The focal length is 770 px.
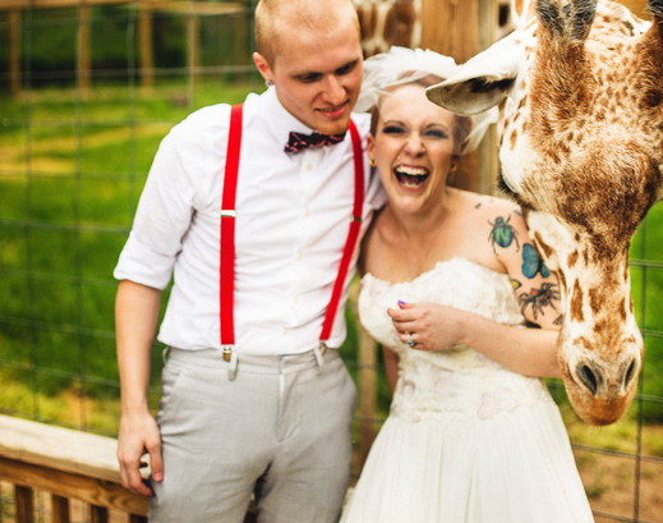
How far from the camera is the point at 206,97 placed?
11.5 metres

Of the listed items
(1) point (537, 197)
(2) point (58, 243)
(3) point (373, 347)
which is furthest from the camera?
(2) point (58, 243)

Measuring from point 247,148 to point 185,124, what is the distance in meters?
0.16

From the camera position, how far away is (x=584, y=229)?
140 cm

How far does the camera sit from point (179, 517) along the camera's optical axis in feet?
5.96

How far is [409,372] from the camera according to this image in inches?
74.2

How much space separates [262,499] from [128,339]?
518mm

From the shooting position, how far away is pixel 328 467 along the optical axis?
187cm

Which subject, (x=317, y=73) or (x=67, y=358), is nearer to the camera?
(x=317, y=73)

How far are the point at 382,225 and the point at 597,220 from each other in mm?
664

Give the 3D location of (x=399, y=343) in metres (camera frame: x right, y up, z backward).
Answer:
(0.16, -0.20, -1.86)

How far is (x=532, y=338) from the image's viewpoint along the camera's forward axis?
1.70 metres

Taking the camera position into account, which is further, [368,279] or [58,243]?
[58,243]

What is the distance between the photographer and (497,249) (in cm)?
179

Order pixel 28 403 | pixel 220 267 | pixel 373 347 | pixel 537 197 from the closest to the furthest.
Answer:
pixel 537 197
pixel 220 267
pixel 373 347
pixel 28 403

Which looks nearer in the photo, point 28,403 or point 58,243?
point 28,403

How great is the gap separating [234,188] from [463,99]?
21.2 inches

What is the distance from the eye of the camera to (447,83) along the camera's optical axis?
1.49 m

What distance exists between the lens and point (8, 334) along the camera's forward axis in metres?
4.37

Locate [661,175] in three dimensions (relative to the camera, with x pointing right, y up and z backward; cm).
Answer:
(57, 15, -136)

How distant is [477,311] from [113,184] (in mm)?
6219

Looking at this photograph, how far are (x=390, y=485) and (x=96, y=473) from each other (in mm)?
796

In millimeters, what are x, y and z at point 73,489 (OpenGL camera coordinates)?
(-720, -634, -2125)
